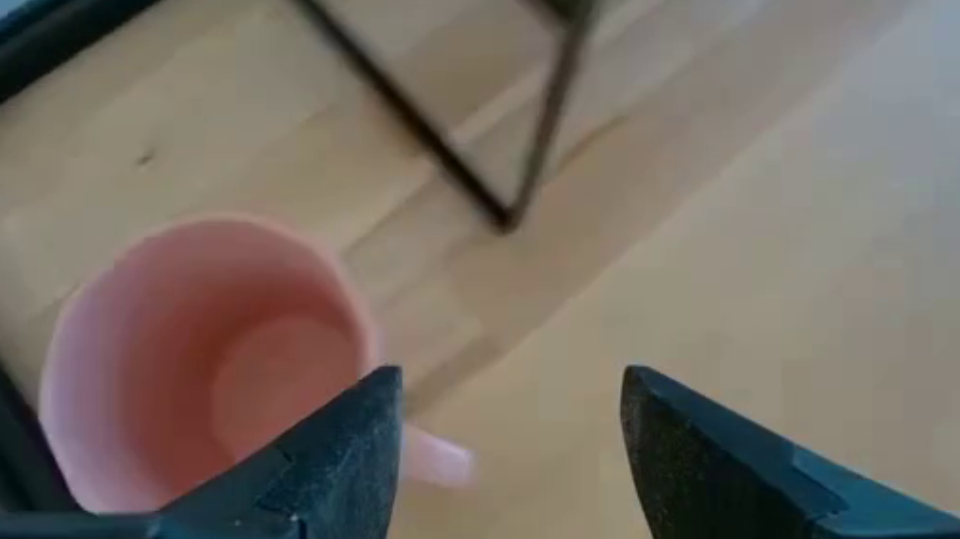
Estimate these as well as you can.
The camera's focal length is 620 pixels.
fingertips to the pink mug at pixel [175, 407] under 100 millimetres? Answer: No
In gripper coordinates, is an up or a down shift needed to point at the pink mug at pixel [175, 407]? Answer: Down
